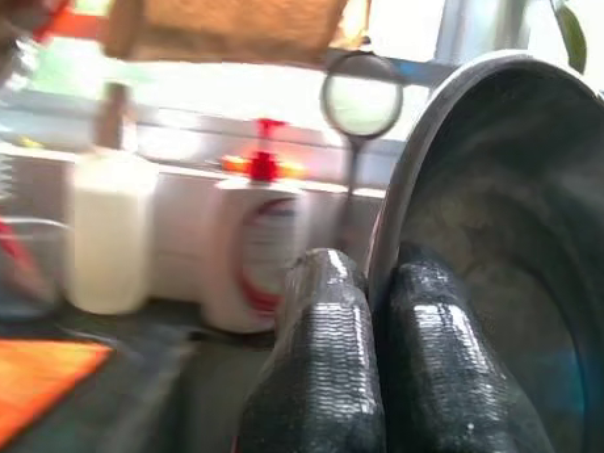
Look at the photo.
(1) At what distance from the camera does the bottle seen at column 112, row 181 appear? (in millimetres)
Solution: 442
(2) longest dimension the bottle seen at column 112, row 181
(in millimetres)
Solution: 200
